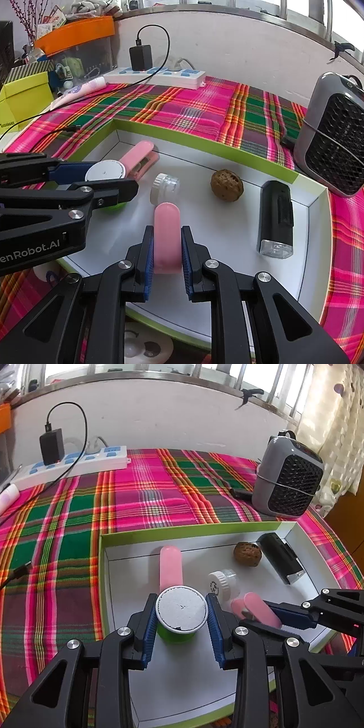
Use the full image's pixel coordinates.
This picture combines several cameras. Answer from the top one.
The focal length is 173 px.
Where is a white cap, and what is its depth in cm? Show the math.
Location: (165, 186)
Opposite edges: (151, 188), (177, 194)
Apparent span = √((177 − 151)² + (194 − 188)²) = 27 px
Real span ≈ 2.0 cm
Depth = focal length × real span ÷ apparent span = 173 × 2.0 ÷ 27 = 12.8 cm
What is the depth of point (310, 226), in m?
0.120
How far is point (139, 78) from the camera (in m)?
0.333
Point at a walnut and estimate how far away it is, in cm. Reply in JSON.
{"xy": [226, 185], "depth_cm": 13.1}
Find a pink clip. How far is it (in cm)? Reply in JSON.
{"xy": [167, 235], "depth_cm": 10.5}
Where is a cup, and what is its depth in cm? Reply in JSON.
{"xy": [105, 171], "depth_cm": 13.2}
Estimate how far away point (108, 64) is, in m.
0.456
